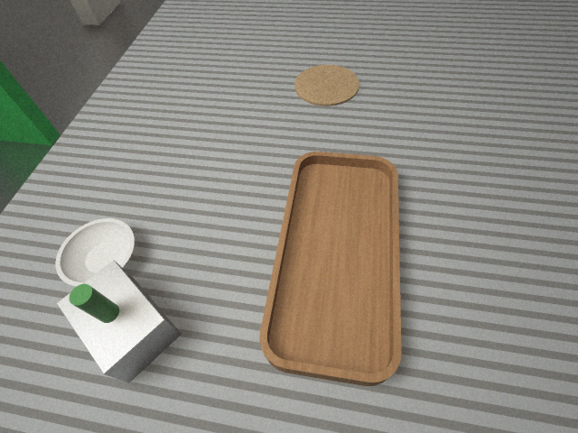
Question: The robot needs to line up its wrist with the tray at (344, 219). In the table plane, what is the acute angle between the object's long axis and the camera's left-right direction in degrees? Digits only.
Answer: 81

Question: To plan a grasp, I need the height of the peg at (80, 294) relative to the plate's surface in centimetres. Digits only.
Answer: 4.6

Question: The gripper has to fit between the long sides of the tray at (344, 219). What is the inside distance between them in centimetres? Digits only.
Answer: 11.3

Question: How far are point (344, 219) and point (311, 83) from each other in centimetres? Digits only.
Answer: 26.6

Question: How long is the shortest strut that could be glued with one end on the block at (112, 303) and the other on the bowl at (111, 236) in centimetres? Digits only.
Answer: 0.4

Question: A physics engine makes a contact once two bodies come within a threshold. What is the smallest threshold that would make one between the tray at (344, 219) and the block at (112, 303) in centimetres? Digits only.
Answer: 8.1

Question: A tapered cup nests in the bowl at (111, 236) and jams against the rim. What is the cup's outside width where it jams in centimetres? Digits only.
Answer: 7.5

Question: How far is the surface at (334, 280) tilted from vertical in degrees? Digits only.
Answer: 90

